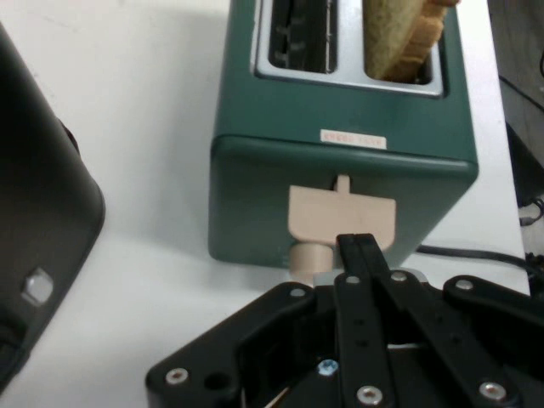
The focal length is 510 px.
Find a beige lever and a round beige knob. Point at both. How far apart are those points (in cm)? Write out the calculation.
Beige lever: at (327, 213), depth ≈ 23.9 cm
Round beige knob: at (305, 257), depth ≈ 23.3 cm
Offset in the image plane ≈ 2.3 cm
Depth offset = 23.9 - 23.3 = 0.6 cm
Distance = √(offset in the image plane² + depth offset²) = √(2.3² + 0.6²) = 2.4 cm
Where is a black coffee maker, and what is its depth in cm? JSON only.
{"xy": [34, 213], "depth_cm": 28.4}
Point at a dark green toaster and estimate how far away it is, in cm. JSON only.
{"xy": [264, 195], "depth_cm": 27.0}
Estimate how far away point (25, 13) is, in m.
0.469
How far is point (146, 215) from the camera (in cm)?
39.4
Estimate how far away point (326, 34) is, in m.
0.291
